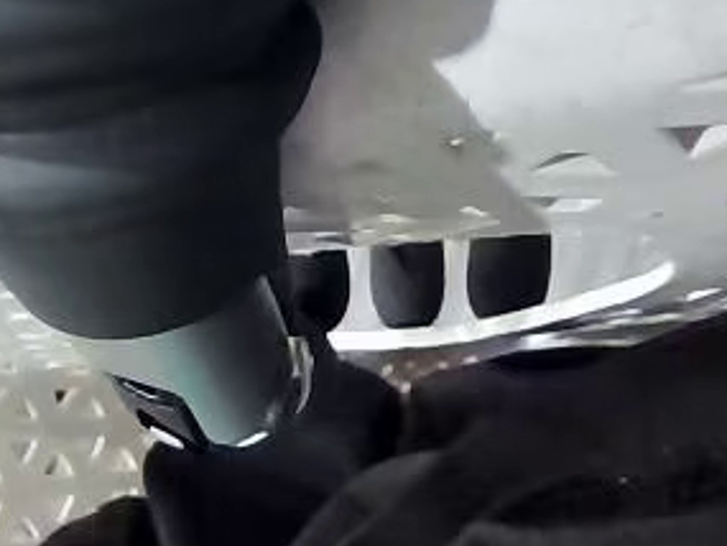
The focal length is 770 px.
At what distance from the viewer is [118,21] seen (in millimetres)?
49

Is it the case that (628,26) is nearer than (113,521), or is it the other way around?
(628,26)

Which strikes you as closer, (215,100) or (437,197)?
(215,100)

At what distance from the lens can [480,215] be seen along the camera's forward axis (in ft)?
0.338

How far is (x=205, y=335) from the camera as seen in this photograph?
88 mm

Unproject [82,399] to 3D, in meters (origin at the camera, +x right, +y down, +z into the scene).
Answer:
(-0.082, 0.037, 0.232)

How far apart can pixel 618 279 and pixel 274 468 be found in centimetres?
8.3

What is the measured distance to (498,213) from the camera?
10.2cm

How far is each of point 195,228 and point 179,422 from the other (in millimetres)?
56

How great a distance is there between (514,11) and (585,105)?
0.58 inches

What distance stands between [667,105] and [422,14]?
2.7 centimetres

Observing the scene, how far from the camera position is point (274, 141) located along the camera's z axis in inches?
2.56

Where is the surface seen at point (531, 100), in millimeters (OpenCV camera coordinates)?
(17, -17, 76)

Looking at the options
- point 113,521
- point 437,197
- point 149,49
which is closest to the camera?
point 149,49

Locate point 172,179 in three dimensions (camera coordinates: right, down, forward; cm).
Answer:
(-1.5, -0.7, 6.2)

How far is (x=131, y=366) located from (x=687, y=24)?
71 mm

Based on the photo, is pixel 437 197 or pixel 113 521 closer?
pixel 437 197

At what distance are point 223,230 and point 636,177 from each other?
5.1 cm

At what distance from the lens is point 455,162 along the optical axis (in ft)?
0.286

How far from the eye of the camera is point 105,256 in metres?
0.070

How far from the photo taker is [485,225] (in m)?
0.106

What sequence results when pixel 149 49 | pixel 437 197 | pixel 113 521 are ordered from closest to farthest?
pixel 149 49
pixel 437 197
pixel 113 521

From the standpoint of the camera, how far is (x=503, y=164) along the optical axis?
3.46 inches
